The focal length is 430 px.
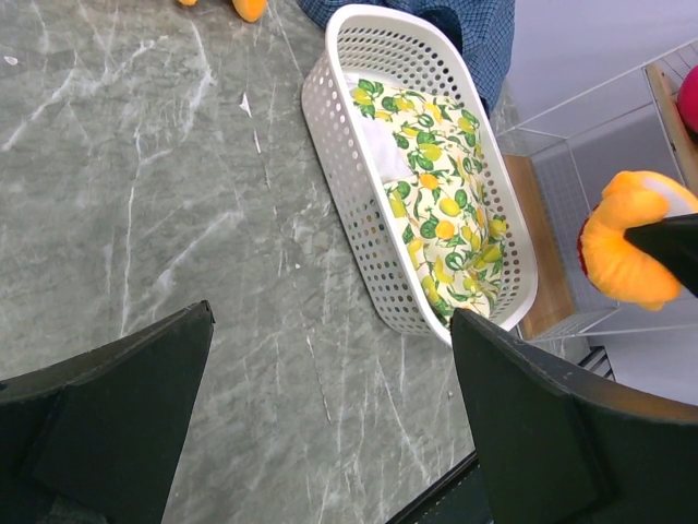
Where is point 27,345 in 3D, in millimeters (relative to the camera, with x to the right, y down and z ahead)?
(-196, 49, 258)

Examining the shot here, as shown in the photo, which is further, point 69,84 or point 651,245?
point 651,245

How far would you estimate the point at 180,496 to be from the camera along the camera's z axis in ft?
0.962

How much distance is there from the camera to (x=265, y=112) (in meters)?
0.419

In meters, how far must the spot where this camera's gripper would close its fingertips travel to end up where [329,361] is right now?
0.261

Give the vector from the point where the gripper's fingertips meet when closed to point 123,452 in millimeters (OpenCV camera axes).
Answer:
(-43, 23, -57)

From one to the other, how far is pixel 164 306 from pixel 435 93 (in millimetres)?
427

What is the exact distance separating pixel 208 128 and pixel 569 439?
14.70 inches

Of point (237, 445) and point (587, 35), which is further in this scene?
point (587, 35)

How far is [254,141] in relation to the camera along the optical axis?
15.82 inches

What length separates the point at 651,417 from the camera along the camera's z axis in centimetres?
5.1

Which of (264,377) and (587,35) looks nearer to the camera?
(264,377)

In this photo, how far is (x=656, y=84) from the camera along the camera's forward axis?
1.543ft

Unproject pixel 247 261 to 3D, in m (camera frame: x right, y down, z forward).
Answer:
(-0.087, -0.003, 0.368)

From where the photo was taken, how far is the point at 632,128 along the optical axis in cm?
71.9

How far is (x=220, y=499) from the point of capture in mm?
309

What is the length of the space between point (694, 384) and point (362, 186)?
2.397 feet

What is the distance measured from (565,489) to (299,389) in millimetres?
318

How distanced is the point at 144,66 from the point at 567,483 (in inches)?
15.66

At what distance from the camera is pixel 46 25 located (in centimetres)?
30.7

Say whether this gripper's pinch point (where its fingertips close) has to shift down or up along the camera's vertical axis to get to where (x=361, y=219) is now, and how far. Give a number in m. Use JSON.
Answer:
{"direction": "up", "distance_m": 0.060}

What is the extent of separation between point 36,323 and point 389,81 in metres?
0.458

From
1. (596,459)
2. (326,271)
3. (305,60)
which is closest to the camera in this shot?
(596,459)

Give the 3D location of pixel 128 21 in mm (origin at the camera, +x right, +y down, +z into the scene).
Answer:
(-181, -200, 348)

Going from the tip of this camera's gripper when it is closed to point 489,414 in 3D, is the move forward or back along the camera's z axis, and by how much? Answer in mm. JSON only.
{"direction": "back", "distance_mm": 41}

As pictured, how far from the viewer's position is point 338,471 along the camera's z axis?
14.90 inches

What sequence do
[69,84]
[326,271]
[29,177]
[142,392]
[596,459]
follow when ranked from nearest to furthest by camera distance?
[596,459]
[142,392]
[29,177]
[69,84]
[326,271]
